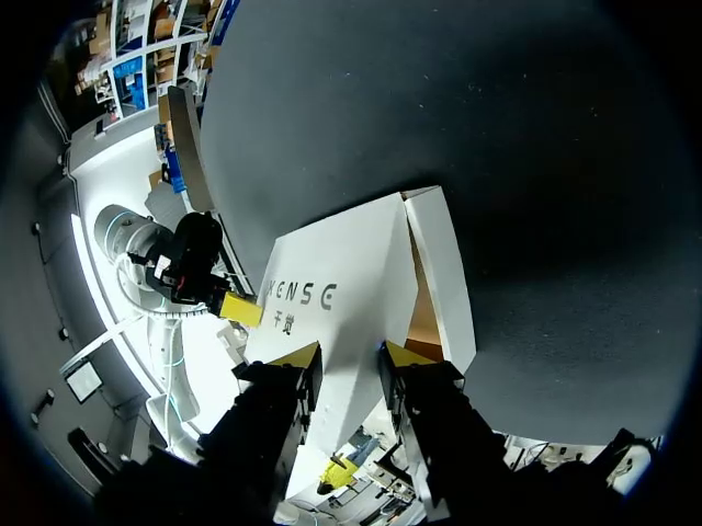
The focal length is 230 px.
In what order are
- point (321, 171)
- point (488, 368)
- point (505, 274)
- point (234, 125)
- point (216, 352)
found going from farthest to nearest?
point (216, 352) → point (234, 125) → point (321, 171) → point (488, 368) → point (505, 274)

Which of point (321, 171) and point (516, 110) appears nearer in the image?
point (516, 110)

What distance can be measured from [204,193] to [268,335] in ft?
5.627

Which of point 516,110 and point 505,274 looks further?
point 505,274

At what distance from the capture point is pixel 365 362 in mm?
99

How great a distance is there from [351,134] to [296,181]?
10.7cm

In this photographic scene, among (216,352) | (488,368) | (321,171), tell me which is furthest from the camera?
(216,352)

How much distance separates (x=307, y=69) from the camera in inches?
6.12

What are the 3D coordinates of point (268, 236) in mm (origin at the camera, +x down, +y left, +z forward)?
(-49, 153, 392)

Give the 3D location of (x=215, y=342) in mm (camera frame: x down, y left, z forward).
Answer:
(1123, 1967, 2736)

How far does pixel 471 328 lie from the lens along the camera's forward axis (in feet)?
0.511

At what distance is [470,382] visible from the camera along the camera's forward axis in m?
0.185

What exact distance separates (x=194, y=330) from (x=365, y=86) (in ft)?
11.576

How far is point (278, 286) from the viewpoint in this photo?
0.688ft

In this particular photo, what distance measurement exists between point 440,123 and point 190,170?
1.885 m

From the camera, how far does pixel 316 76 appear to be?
0.154 m

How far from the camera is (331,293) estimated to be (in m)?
0.131

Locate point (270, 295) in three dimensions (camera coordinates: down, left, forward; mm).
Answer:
(32, 84, 222)

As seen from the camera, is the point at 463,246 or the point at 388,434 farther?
the point at 388,434

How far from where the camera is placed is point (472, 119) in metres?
0.097

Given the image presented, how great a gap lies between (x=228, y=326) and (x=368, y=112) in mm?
3354

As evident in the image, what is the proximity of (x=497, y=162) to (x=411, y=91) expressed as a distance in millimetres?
69

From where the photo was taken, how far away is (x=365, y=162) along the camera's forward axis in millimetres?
168
